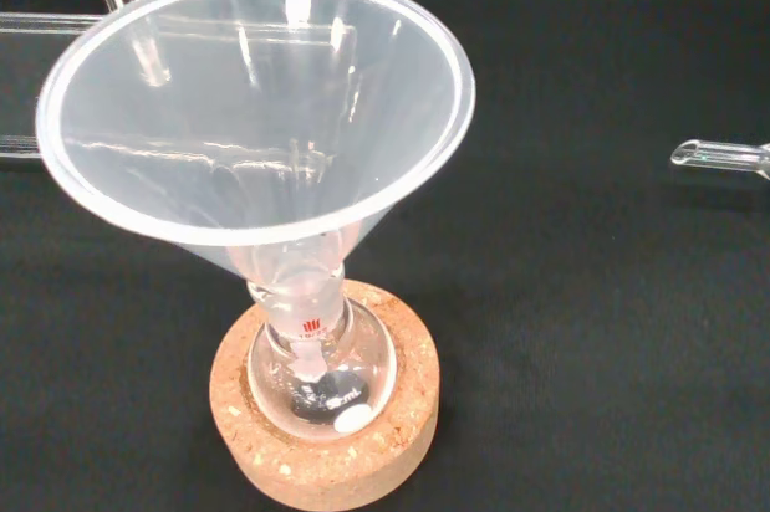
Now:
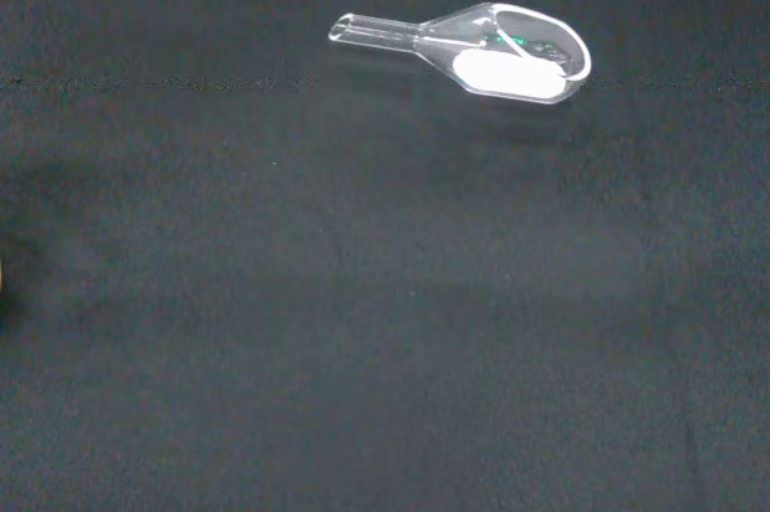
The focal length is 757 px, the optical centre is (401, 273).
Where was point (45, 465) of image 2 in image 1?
out of view
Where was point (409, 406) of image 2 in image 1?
out of view
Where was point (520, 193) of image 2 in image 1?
out of view
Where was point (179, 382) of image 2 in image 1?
[612, 486]
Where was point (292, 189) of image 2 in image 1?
[666, 302]
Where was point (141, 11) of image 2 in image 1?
[492, 146]
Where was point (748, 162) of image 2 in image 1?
out of view
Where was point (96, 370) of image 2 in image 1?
[537, 475]
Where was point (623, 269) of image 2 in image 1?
out of view
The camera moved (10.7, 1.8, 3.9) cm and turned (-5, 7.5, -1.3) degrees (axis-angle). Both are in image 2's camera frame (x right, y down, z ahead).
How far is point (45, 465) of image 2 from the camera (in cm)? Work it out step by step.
Same point in image 1: out of view, so can't triangulate
Depth by eye: about 22.6 cm
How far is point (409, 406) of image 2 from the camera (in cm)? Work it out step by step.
Same point in image 1: out of view, so can't triangulate
Depth by eye: about 24.6 cm
